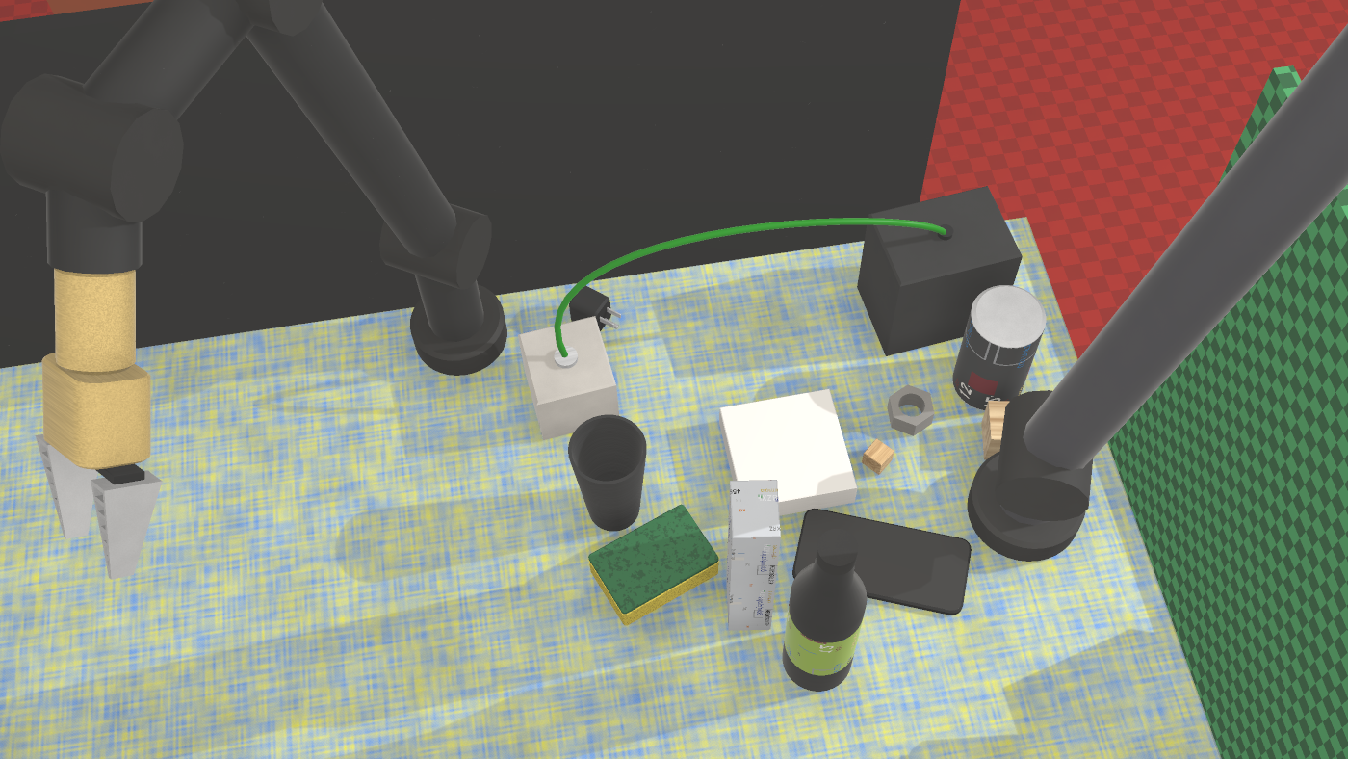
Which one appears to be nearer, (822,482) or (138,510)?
(138,510)

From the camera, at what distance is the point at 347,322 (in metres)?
1.479

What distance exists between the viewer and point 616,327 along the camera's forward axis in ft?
4.769

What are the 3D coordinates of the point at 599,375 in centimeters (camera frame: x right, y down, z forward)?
(-6.8, -0.4, 136.1)

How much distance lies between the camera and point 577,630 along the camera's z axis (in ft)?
4.302

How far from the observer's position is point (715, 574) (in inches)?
52.43

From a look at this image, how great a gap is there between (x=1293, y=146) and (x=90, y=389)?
72.0 cm

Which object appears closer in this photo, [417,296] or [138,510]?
[138,510]

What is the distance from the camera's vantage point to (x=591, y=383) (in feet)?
4.451

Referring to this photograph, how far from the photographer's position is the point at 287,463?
1.400m

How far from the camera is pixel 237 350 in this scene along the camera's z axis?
146.4 centimetres

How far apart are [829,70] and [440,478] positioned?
696mm

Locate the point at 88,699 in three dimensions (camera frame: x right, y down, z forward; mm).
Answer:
(-503, 275, 1286)

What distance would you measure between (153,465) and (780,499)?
0.585 m

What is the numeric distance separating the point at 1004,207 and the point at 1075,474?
1.255 metres

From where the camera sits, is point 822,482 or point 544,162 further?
point 544,162

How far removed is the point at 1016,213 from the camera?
240.5 centimetres
